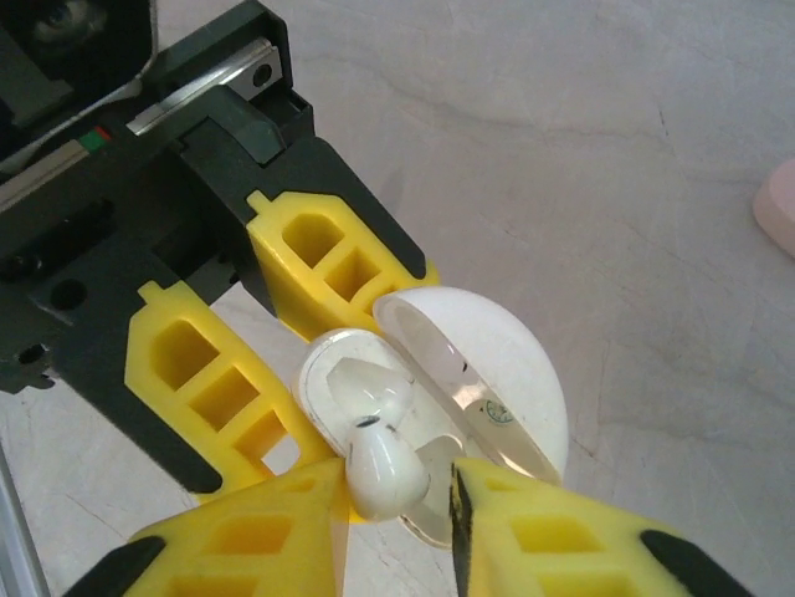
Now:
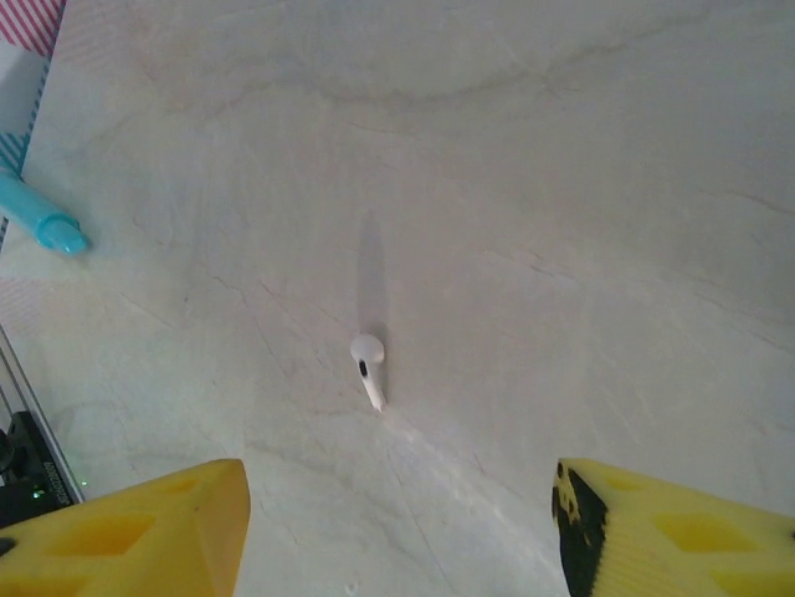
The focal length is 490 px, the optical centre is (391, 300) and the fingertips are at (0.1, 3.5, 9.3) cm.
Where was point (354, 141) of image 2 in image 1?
[403, 120]
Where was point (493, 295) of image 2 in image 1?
[475, 240]
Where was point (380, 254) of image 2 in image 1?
[400, 195]
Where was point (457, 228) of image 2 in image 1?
[462, 195]
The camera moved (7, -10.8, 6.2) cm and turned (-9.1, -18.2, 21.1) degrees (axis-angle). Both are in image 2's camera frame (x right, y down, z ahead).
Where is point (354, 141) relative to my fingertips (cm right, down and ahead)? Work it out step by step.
In image 1: (403, 120)
Lens distortion: small
Without the rotation = (403, 120) rotated by (9.1, 18.2, -21.1) degrees = (478, -4)
Parallax in y = -4 − 141 = -145 px
Pixels from centre = -4 − 300 = -304 px
Depth = (focal length × move down − pixels from centre × move ahead) / parallax = (490 × (-10.8) − (-304) × 6.2) / (-145) = (-5292 − (-1884.8)) / (-145) = -3407.2 / (-145) = 23.5 cm
Right of the camera = (x − centre x) × depth / focal length = (354 − 391) × 23.5 / 490 = -1.8 cm
Down from the camera = (y − centre y) × depth / focal length = (141 − 300) × 23.5 / 490 = -7.6 cm
From the fingertips = (right, down, depth) − fingertips = (-1.8, -7.6, 23.5) − (0.1, 3.5, 9.3) = (-1.9, -11.1, 14.2) cm
Between the fingers? no
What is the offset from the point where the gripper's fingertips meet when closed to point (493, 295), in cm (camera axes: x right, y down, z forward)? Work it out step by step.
In image 1: (475, 240)
Lens distortion: small
Without the rotation = (475, 240) rotated by (9.1, 18.2, -21.1) degrees = (606, 87)
Parallax in y = 87 − 295 = -208 px
Pixels from centre = 87 − 300 = -213 px
Depth = (focal length × move down − pixels from centre × move ahead) / parallax = (490 × (-10.8) − (-213) × 6.2) / (-208) = (-5292 − (-1320.6)) / (-208) = -3971.4 / (-208) = 19.1 cm
Right of the camera = (x − centre x) × depth / focal length = (493 − 391) × 19.1 / 490 = 4.0 cm
Down from the camera = (y − centre y) × depth / focal length = (295 − 300) × 19.1 / 490 = -0.2 cm
From the fingertips = (right, down, depth) − fingertips = (4.0, -0.2, 19.1) − (0.1, 3.5, 9.3) = (3.9, -3.7, 9.8) cm
Between the fingers? no
